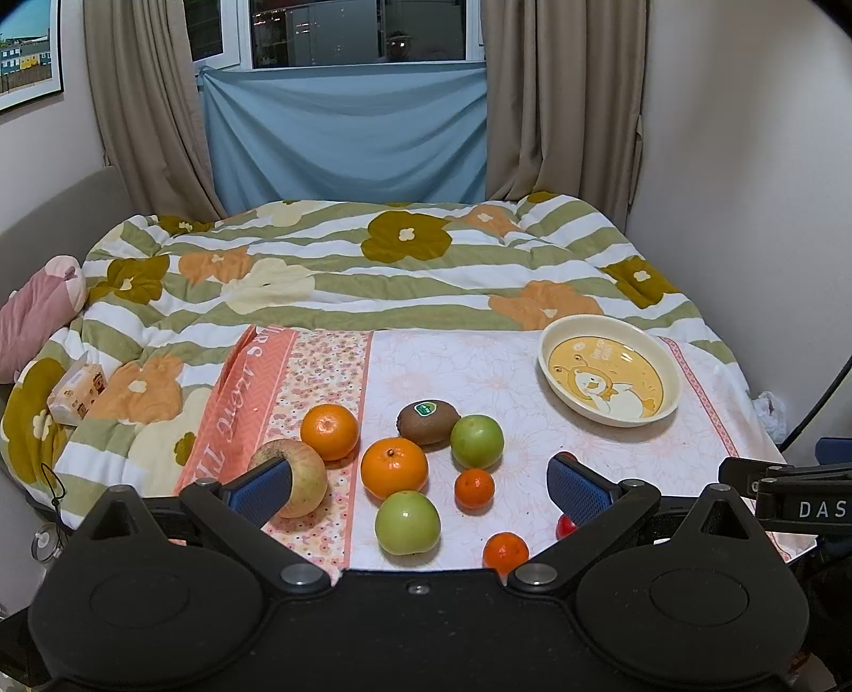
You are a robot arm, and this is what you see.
Question: Output the position of the apple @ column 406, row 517 relative to the camera: x, y, z in centimetres, axes x right, y down, z forward.
Answer: (-1.0, 11.7, 30.0)

Question: Give three numbers, x, y, z, in centimetres: the position of the kiwi relative to the camera, with axes x right, y down, z forward.
Answer: (0.7, 5.1, 39.0)

